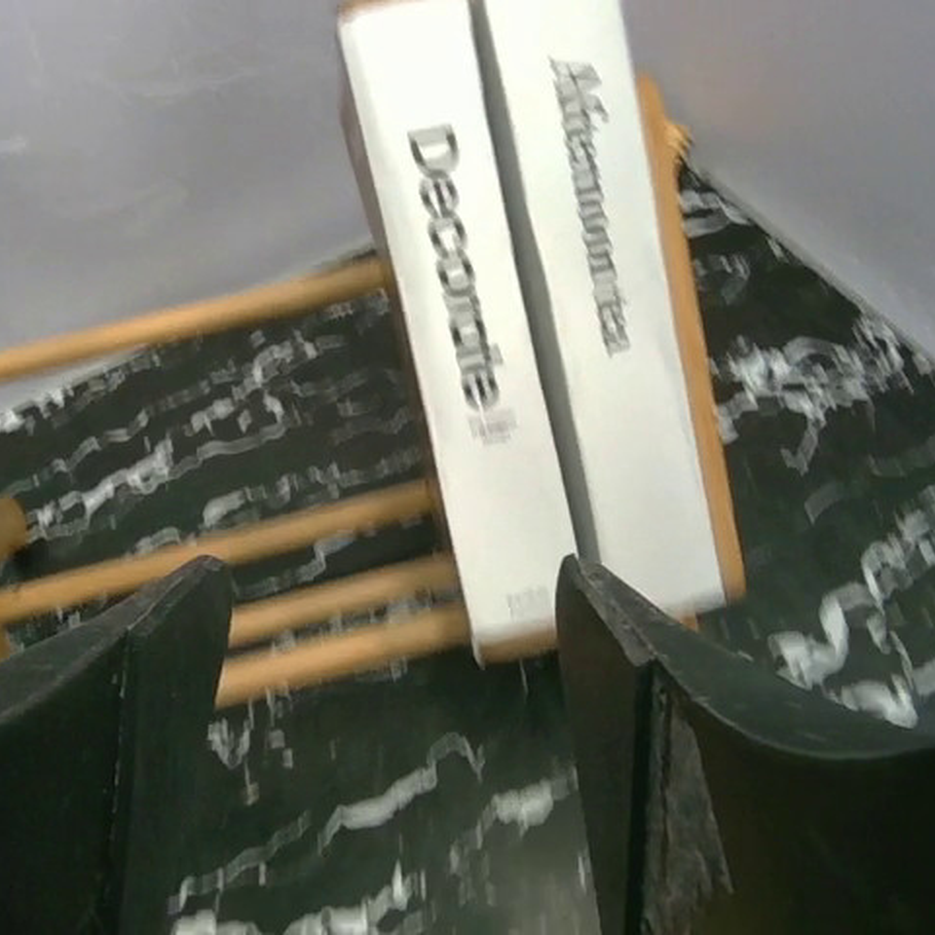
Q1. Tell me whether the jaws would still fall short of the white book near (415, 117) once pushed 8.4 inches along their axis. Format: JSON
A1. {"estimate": false}

